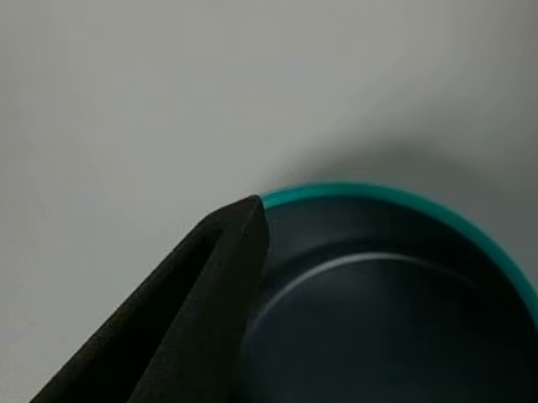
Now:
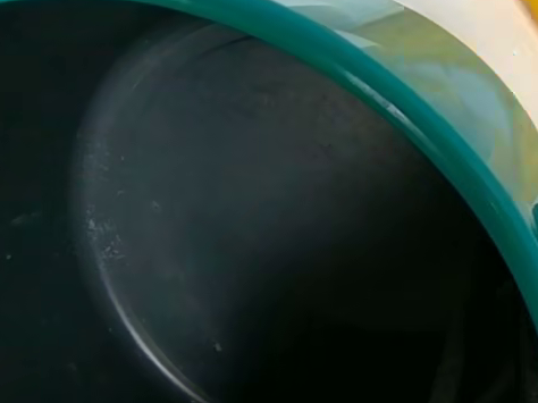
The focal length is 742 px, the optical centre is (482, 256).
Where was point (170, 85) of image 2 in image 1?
moved
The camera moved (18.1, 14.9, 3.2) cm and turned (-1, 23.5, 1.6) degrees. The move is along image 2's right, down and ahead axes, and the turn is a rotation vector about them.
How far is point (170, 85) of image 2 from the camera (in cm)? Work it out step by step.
Same point in image 1: it moved, so can't triangulate
Depth ≈ 11.3 cm
